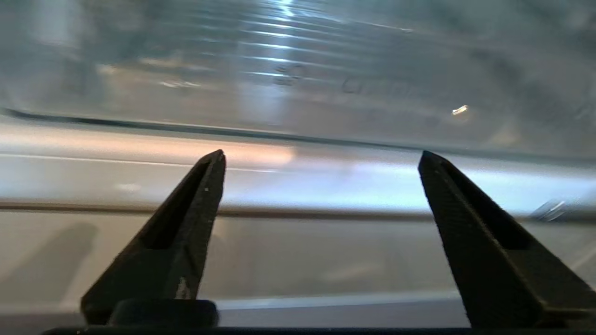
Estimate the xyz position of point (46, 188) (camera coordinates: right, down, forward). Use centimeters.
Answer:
(-15.8, 1.2, 18.3)

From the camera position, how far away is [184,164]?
0.19m

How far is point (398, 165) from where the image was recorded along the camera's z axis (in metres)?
0.21

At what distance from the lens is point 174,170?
7.47 inches

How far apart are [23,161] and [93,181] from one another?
0.04 metres

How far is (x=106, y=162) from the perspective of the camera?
181 mm

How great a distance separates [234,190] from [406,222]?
133mm

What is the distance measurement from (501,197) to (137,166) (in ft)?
0.87

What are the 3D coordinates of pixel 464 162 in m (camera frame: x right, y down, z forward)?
(0.124, -0.005, 0.221)

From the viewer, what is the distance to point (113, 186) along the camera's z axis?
187 mm

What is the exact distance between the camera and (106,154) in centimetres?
17.9

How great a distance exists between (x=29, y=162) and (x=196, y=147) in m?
0.10

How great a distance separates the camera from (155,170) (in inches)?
7.37

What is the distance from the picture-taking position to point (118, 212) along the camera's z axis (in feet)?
0.63

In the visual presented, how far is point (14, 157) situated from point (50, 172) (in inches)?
0.75

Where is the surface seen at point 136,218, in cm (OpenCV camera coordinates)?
(-10.6, 3.2, 19.2)

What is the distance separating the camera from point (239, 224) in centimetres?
20.5

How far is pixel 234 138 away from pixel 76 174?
100 mm
